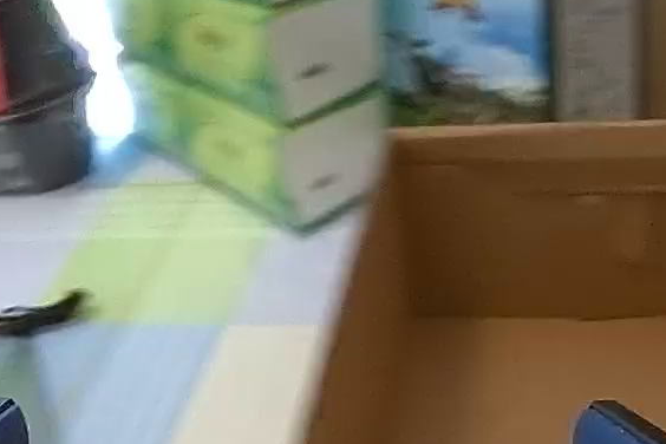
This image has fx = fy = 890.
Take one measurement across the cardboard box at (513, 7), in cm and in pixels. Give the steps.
Actual size ~ 18.6 cm
Opposite edges: (384, 13), (641, 3)
Size in pixels = sqrt((641 - 384)**2 + (13 - 3)**2) = 257 px
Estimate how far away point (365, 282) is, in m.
0.41
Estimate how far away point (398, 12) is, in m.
0.62
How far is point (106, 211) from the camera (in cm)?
70.6
